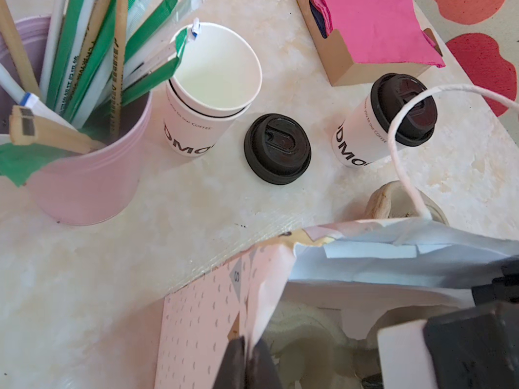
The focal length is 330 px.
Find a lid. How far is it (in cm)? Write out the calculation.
Location: (278, 153)
Opposite edges: (254, 171), (299, 125)
Size in the image = √((299 - 254)² + (171 - 125)²) = 64 px
Actual size ≈ 8.5 cm
Depth = focal length × actual size / size in the image = 330 × 8.5 / 64 = 43.8 cm
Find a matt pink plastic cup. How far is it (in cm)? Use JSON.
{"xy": [83, 189], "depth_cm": 24.5}
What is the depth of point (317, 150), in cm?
46.6
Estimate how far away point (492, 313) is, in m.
0.092
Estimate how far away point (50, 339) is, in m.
0.287
